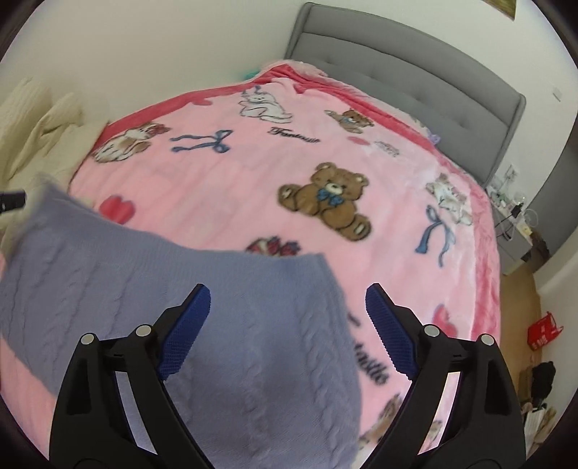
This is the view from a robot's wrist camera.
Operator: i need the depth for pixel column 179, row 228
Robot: Maybe 33.3cm.
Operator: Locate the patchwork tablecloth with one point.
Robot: I can't see the patchwork tablecloth here.
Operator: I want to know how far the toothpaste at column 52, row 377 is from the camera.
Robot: I can't spot any toothpaste.
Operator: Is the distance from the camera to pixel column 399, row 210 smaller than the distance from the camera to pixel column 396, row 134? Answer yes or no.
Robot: Yes
